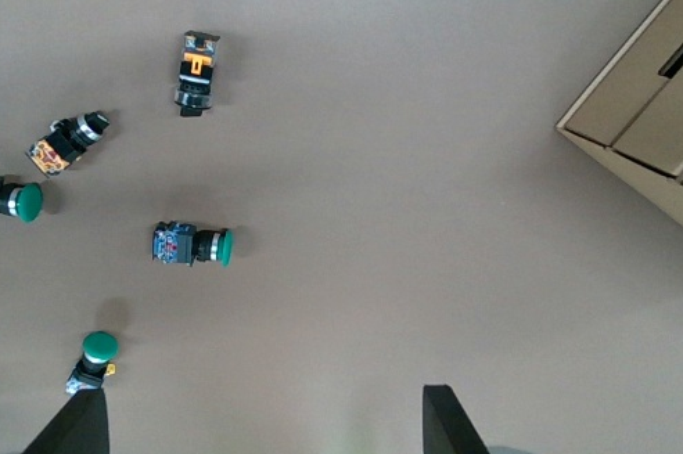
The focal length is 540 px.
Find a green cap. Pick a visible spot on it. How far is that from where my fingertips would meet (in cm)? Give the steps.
Where the fingertips would meet: pixel (265, 395), depth ≈ 16.4 cm
Green cap: pixel (99, 346), depth ≈ 58.9 cm
Forward = object depth - fingertip depth = 58.9 - 16.4 = 42.5 cm
Right of the fingertips ≈ -21.2 cm
Down from the fingertips ≈ 10.2 cm
Distance = sqrt(forward^2 + right^2 + down^2) = sqrt(42.5^2 + (-21.2)^2 + 10.2^2) = 48.6 cm
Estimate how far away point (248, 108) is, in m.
0.524
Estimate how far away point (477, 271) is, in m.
0.599
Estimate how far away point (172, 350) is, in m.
0.621
